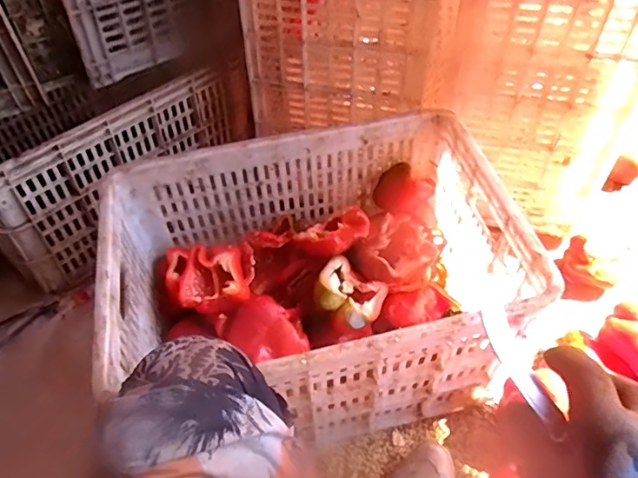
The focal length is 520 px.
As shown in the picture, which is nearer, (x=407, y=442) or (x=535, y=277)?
(x=535, y=277)

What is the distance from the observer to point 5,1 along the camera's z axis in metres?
0.702

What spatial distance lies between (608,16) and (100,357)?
0.753 m

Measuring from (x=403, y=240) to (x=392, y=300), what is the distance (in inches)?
3.91

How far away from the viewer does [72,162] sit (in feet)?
2.663

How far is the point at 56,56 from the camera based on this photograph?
2.593 ft

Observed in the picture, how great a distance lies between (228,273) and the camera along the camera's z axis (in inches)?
30.32

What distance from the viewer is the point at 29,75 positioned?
79.8 centimetres

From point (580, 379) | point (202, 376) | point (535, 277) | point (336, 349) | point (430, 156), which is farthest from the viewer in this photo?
point (430, 156)

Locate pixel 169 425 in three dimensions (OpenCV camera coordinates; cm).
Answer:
(-10.8, 13.5, 37.5)

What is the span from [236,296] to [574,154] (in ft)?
1.962

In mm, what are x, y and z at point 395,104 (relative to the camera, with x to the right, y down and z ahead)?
(122, -215, 829)

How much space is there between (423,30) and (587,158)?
0.358m

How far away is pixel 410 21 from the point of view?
2.369ft

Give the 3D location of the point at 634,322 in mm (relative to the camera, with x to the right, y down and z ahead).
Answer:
(445, 118, 730)

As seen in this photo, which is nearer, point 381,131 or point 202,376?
point 202,376

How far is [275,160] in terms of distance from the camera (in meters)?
0.771

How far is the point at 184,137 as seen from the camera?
954mm

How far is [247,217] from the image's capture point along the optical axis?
84.0 centimetres

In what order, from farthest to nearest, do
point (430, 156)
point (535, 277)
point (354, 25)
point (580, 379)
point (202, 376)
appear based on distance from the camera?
point (430, 156), point (354, 25), point (535, 277), point (202, 376), point (580, 379)

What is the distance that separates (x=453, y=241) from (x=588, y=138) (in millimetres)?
269

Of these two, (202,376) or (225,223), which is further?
(225,223)

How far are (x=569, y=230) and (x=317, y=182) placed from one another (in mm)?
507
